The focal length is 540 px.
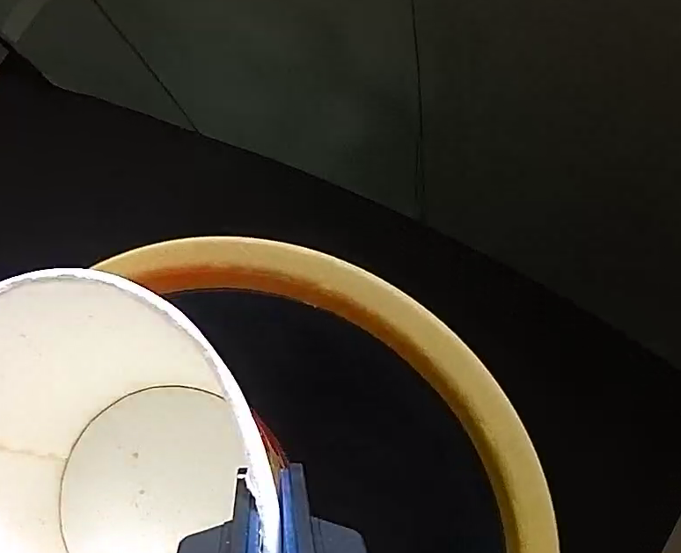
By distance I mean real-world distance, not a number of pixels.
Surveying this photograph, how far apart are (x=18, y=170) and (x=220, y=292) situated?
3.472 ft

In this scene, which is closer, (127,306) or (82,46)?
(127,306)

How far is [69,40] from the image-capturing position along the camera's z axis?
0.697 metres

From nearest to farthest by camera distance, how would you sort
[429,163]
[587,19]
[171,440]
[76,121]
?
[171,440], [587,19], [429,163], [76,121]

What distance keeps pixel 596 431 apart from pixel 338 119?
550 mm

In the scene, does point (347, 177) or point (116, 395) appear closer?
point (116, 395)

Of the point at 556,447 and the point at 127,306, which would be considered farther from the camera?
the point at 556,447

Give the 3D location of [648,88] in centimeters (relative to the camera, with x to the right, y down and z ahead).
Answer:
(21.3, -13.4, 31.2)

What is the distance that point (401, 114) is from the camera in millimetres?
536

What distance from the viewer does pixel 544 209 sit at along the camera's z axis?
558 millimetres

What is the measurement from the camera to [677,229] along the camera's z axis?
433mm

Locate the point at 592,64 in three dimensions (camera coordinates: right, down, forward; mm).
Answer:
(177, -150, 327)

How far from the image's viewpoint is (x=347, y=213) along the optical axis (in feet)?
2.741

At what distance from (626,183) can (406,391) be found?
1.236 ft

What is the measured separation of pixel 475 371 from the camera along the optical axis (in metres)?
0.135

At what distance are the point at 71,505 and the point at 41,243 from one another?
0.910 metres

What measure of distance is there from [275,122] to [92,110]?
20.38 inches

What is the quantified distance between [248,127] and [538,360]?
0.532m

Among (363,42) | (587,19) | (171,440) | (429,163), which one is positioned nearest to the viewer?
(171,440)

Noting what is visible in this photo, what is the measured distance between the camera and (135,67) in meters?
0.716

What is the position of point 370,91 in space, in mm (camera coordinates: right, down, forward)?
(34, -184, 520)

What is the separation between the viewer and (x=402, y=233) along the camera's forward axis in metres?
0.814

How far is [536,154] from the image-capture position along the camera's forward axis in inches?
18.56
